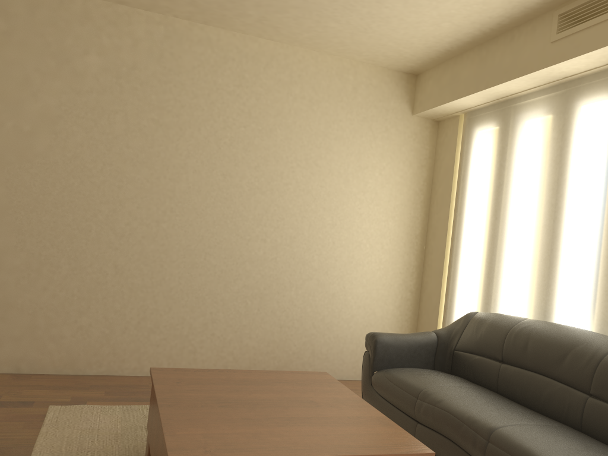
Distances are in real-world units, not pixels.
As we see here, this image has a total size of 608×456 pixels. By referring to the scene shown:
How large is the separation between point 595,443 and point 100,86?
410 cm

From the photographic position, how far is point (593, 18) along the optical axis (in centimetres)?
348

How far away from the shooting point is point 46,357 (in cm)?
413

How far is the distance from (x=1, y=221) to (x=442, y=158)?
12.7 feet

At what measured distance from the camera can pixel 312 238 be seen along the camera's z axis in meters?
4.84

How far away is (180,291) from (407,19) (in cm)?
283

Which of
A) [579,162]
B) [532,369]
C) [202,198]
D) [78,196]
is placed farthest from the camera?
[202,198]

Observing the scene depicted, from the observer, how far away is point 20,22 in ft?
13.2

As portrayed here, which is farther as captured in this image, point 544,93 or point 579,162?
point 544,93

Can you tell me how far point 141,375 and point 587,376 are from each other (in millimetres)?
3287

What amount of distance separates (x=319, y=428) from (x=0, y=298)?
9.82 ft

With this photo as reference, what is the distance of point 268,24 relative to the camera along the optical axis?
4.34m

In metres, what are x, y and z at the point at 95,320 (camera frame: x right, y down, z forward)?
(-1.68, 0.75, 4.24)

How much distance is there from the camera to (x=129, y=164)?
4309 millimetres

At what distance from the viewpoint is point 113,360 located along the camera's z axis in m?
4.29

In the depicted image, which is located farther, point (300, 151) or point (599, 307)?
point (300, 151)

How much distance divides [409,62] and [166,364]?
3.44m

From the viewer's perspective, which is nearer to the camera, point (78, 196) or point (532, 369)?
point (532, 369)

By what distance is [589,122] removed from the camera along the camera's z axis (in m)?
3.50

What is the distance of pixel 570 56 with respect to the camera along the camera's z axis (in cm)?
335

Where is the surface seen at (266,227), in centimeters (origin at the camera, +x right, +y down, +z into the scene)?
(-34, -1, 469)

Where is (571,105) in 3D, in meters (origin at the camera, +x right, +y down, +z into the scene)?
(1.86, -0.85, 3.66)

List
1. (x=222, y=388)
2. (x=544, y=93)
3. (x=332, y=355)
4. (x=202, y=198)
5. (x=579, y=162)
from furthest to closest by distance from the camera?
(x=332, y=355), (x=202, y=198), (x=544, y=93), (x=579, y=162), (x=222, y=388)
